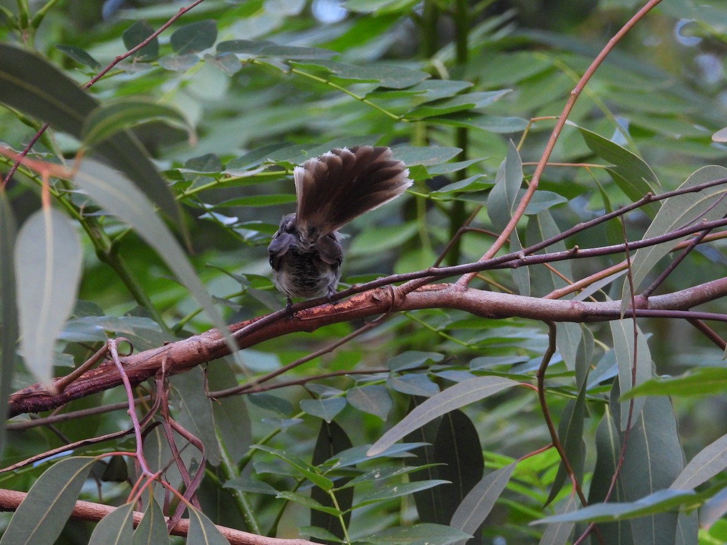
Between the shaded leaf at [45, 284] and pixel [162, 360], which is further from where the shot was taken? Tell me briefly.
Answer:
Probably pixel [162, 360].
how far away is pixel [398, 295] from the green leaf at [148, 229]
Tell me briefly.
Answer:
Best guess: 0.292 m.
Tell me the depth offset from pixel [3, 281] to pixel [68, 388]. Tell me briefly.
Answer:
Around 0.239 m, I think.
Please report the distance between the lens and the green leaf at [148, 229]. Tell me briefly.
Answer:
Depth: 0.574 m.
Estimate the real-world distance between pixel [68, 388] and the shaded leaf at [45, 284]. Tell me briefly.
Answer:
Looks like 0.285 m.
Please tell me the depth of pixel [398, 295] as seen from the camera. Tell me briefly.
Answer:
About 0.822 m.
